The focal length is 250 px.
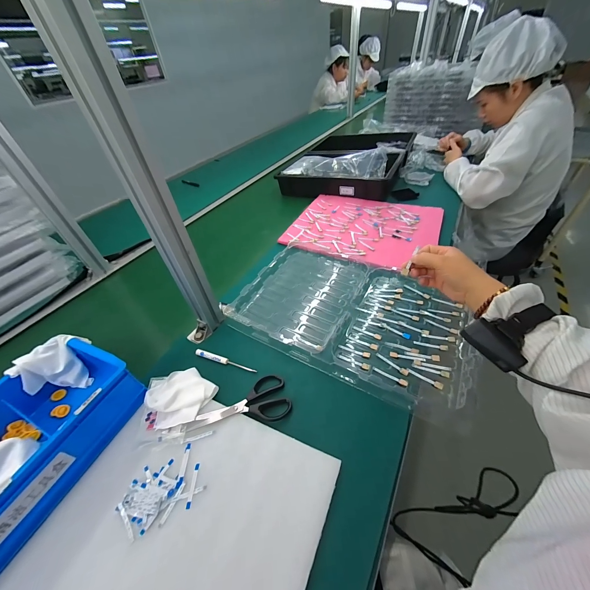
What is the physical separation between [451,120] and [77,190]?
1589mm

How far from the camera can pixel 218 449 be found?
37.8cm

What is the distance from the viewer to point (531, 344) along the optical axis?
1.024 feet

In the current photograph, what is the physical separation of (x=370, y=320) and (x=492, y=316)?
220 millimetres

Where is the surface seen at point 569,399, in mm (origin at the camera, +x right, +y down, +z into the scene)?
(298, 113, 275)

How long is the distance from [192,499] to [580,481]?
1.366ft

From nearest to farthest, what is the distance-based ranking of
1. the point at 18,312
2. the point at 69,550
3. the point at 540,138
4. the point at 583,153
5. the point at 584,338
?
the point at 584,338, the point at 69,550, the point at 18,312, the point at 540,138, the point at 583,153

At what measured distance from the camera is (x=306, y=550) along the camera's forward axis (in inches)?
11.88

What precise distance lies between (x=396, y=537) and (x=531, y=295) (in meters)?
0.480

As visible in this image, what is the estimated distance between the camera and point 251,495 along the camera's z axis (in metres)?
0.338

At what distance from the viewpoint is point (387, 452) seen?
36.7cm

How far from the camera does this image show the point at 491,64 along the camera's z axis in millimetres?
817

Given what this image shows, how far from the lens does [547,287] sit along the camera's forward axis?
1.466m

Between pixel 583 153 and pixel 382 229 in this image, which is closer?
pixel 382 229

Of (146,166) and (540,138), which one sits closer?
(146,166)

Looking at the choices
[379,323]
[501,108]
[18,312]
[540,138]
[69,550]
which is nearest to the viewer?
[69,550]

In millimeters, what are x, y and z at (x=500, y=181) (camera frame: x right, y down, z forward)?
(655, -362, 809)

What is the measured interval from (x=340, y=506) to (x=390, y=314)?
346mm

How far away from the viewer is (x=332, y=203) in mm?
894

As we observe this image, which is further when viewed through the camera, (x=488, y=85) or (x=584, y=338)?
(x=488, y=85)

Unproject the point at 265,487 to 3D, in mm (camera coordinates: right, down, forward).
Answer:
(-40, 261, 344)

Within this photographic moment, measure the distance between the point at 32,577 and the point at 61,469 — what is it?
4.28 inches

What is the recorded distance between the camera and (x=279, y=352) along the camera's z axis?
492mm
